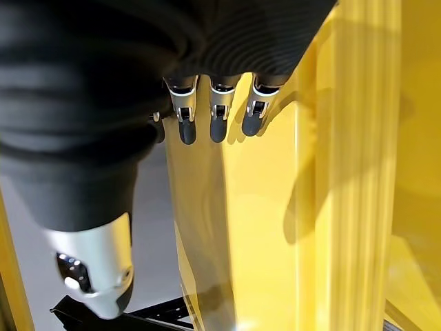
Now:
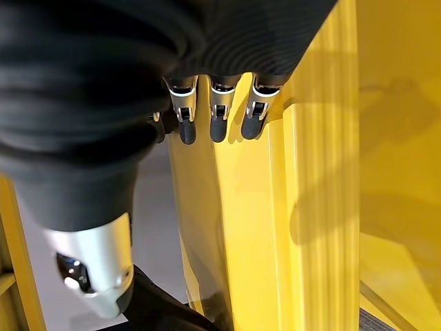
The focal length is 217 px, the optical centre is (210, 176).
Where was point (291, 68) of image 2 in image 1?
on the gripper
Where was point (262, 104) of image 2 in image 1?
on the gripper
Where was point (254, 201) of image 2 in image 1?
[272, 181]
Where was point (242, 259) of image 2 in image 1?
[252, 247]
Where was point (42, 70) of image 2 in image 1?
on the gripper
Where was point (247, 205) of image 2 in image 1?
[262, 186]
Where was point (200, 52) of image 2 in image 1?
on the gripper
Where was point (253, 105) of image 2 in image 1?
on the gripper
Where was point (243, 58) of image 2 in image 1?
on the gripper
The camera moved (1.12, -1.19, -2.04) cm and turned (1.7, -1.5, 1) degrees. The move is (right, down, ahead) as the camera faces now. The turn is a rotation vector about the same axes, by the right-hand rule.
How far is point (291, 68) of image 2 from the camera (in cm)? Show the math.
In image 1: it moves with the camera, so can't triangulate
Depth by eye ≈ 8.4 cm
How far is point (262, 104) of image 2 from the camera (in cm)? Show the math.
In image 1: it moves with the camera, so can't triangulate
Depth by eye ≈ 11.7 cm
